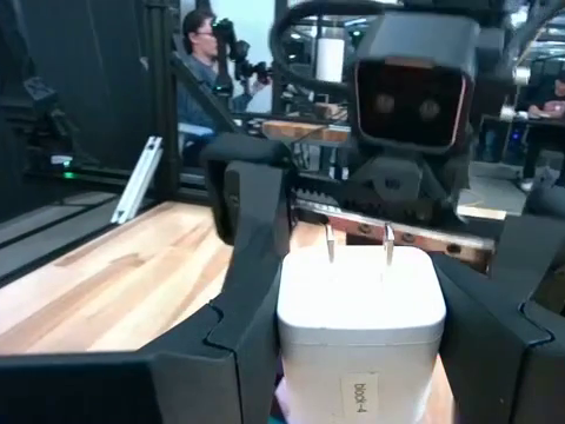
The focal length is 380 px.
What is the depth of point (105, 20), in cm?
275.7
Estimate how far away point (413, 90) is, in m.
0.147
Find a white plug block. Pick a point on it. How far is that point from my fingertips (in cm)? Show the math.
Where the fingertips would meet: pixel (363, 273), depth ≈ 10.9 cm
White plug block: pixel (359, 309), depth ≈ 8.3 cm
Ahead = object depth - fingertip depth = 8.3 - 10.9 = -2.6 cm
Right of the fingertips ≈ -0.3 cm
Down from the fingertips ≈ 0.3 cm
Distance = √(ahead² + right² + down²) = √((-2.6)² + (-0.3)² + 0.3²) = 2.6 cm
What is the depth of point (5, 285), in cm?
37.7
